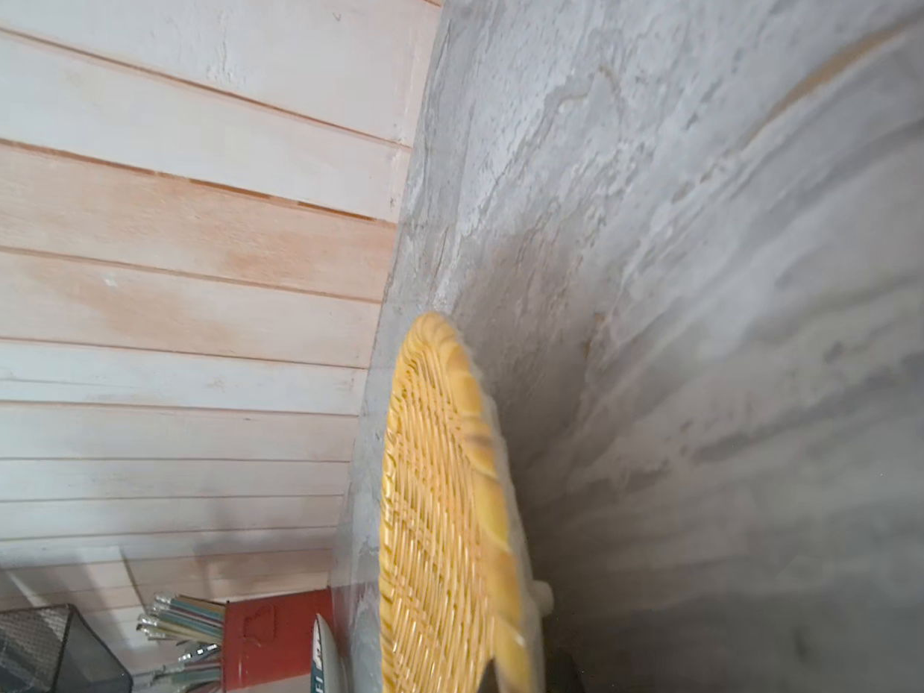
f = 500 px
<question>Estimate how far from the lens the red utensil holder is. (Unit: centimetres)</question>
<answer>56.8 cm</answer>
